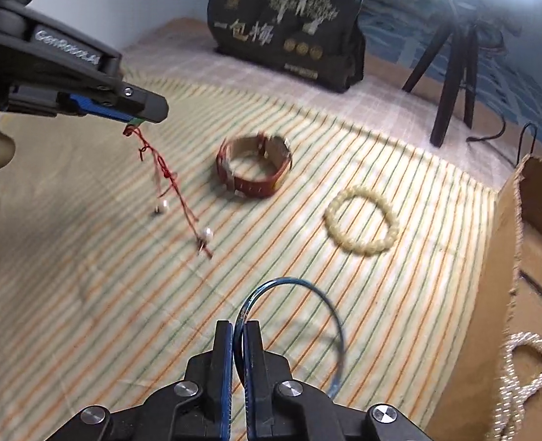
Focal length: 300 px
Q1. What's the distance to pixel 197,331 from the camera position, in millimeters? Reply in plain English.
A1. Somewhere near 157 millimeters.

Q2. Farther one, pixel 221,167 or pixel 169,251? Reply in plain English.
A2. pixel 221,167

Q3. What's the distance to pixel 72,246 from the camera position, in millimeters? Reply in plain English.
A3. That's 189 millimeters.

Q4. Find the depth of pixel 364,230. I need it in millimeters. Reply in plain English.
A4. I'd estimate 209 millimeters.

